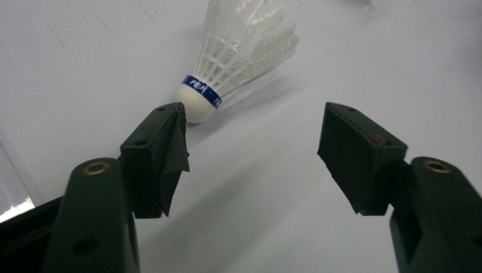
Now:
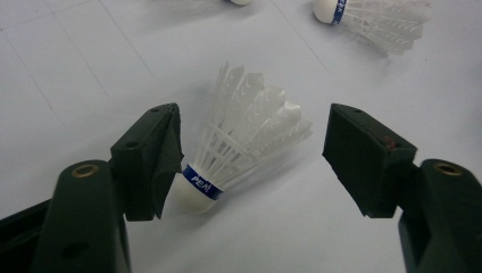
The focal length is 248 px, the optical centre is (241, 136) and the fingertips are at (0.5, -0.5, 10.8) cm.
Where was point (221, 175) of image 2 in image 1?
[220, 82]
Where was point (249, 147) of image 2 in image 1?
[249, 58]
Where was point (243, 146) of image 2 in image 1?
[244, 56]
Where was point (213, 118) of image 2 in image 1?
[214, 32]
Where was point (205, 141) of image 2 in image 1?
[206, 53]
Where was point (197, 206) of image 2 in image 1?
[199, 112]
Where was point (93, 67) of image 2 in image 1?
[99, 14]
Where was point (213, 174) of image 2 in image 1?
[212, 80]
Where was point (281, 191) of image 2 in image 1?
[279, 113]
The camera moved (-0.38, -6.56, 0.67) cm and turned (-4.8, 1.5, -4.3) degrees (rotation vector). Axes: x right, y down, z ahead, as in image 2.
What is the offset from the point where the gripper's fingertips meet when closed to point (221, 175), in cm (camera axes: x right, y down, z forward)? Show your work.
Match in image 1: (220, 82)
Lens distortion: small
Corrected for the turn = (220, 82) rotated by (4.8, -1.5, 4.3) degrees = (218, 58)
Parallax in y = 58 - 175 = -117 px
Pixels from centre = 58 - 136 = -78 px
Depth = (focal length · move down - pixels from centre · move ahead) / parallax = (248 · (-6.56) - (-78) · 0.67) / (-117) = (-1626.88 - (-52.26)) / (-117) = -1574.62 / (-117) = 13.5 cm
Right of the camera = (x - centre x) · depth / focal length = (221 - 241) · 13.5 / 248 = -1.1 cm
Down from the camera = (y - centre y) · depth / focal length = (175 - 136) · 13.5 / 248 = 2.1 cm
From the fingertips = (right, down, depth) - fingertips = (-1.1, 2.1, 13.5) - (0.5, -0.5, 10.8) = (-1.6, 2.6, 2.7) cm
Between the fingers? no
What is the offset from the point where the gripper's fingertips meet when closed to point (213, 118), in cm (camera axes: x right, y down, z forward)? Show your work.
Match in image 1: (214, 32)
Lens distortion: small
Corrected for the turn = (214, 32) rotated by (4.8, -1.5, 4.3) degrees = (215, 4)
Parallax in y = 4 - 118 = -114 px
Pixels from centre = 4 - 136 = -132 px
Depth = (focal length · move down - pixels from centre · move ahead) / parallax = (248 · (-6.56) - (-132) · 0.67) / (-114) = (-1626.88 - (-88.44)) / (-114) = -1538.44 / (-114) = 13.5 cm
Right of the camera = (x - centre x) · depth / focal length = (213 - 241) · 13.5 / 248 = -1.5 cm
Down from the camera = (y - centre y) · depth / focal length = (118 - 136) · 13.5 / 248 = -1.0 cm
From the fingertips = (right, down, depth) - fingertips = (-1.5, -1.0, 13.5) - (0.5, -0.5, 10.8) = (-2.0, -0.5, 2.7) cm
Between the fingers? no
